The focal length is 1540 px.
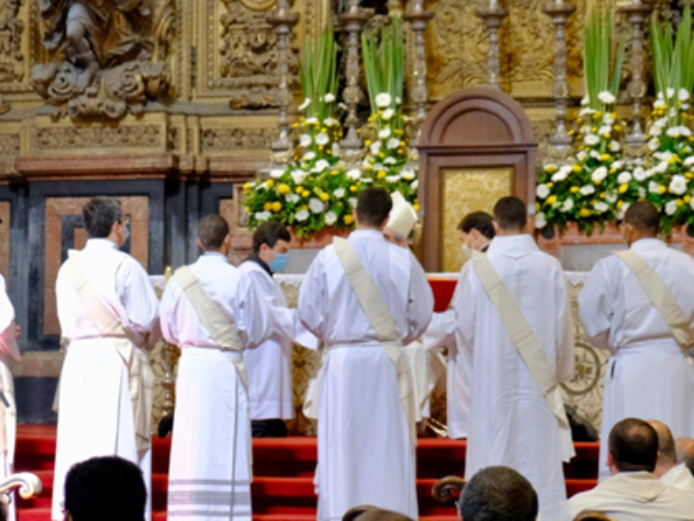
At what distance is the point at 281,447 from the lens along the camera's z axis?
9.17 metres

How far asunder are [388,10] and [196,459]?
5.80 metres

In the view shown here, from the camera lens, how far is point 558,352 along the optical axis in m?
8.12

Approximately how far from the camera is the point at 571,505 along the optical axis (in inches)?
217

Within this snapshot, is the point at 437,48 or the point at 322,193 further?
the point at 437,48

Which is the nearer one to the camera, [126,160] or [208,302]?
[208,302]

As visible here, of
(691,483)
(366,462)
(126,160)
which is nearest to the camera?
(691,483)

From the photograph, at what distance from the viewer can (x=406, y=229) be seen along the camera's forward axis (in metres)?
9.32

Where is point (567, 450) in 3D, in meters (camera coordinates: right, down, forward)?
(1.13, 0.98, 8.00)

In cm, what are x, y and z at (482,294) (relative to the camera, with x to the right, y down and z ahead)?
(70, 18, 808)

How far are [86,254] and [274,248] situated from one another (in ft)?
5.67

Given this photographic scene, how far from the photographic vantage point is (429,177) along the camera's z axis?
10915 millimetres

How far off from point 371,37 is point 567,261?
2.85m

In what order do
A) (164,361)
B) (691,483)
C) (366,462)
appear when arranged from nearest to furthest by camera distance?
(691,483)
(366,462)
(164,361)

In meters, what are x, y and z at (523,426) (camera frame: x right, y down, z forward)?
(0.90, 0.84, 7.91)

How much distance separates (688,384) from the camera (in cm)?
794

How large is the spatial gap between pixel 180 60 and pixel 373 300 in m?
5.61

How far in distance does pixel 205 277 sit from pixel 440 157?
3.13m

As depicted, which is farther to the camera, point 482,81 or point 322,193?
point 482,81

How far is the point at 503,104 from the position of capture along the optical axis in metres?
10.8

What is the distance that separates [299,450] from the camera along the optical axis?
9128mm

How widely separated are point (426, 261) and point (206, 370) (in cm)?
306

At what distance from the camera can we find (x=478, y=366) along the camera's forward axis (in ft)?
26.4
